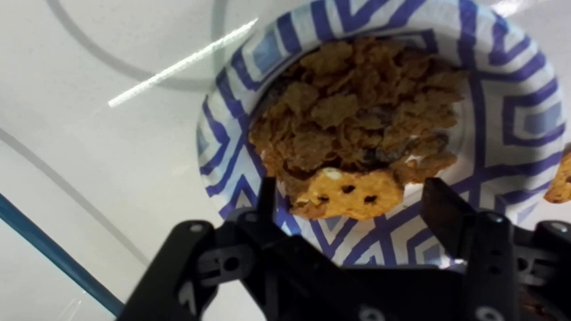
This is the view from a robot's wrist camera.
How much distance separates the camera from the spot at pixel (349, 203), in cm? Just the number.
Answer:
17.1
What's the straight distance from the spot at pixel (187, 255) over to the golden cracker near (357, 193), in cm? Just the number.
Answer:
9.6
What's the camera's distance to the paper bowl near (531, 121), in cm? Just the number.
Answer:
12.0
Report the depth difference of the golden cracker near (357, 193) with respect to the spot at pixel (187, 255). In cm, please. Just the number.
Answer:
7.0
Checking: how far is the spot at pixel (539, 129) from my camera right now, in cm? Just the number.
Answer:
12.0
Depth of the spot at pixel (313, 223) from the viewer, in cm? Just the number.
Answer:
19.0
Checking: how far is the spot at pixel (377, 101) from my camera right now, in cm? Just the number.
Answer:
14.1
Give the depth of the spot at pixel (138, 255) relative to the camera. In cm, please. Just the number.
Answer:
26.6
